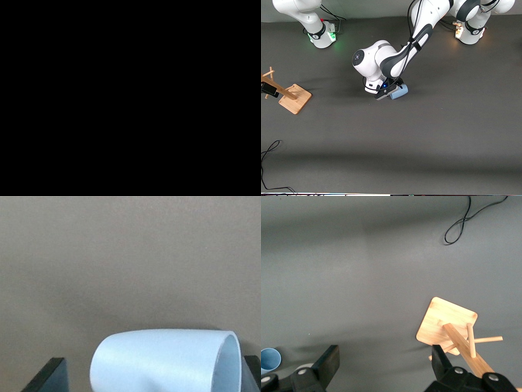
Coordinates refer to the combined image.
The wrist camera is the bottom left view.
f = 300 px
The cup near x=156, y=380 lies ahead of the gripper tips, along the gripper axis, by 4 cm.
